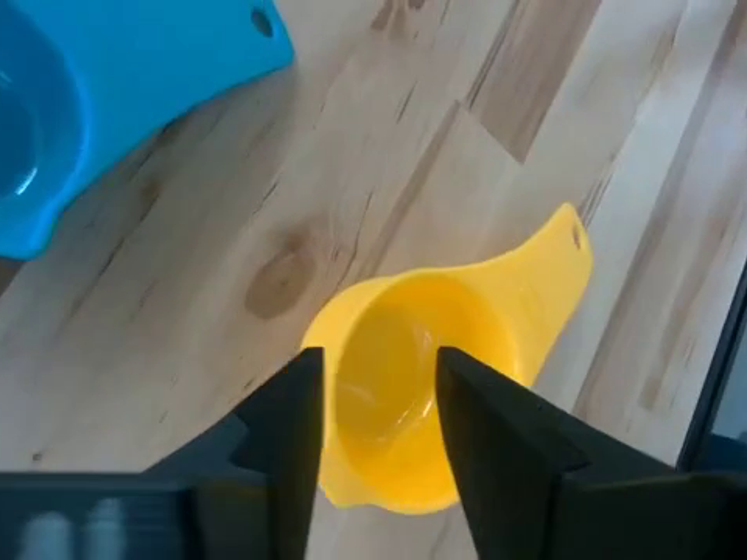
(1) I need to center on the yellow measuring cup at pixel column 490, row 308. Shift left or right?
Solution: right
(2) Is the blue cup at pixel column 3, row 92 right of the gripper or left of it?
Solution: left
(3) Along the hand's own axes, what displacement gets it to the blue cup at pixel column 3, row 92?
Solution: 9.4 centimeters to the left, 5.8 centimeters up, 3.5 centimeters forward
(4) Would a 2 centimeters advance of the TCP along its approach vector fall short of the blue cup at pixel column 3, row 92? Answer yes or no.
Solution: yes
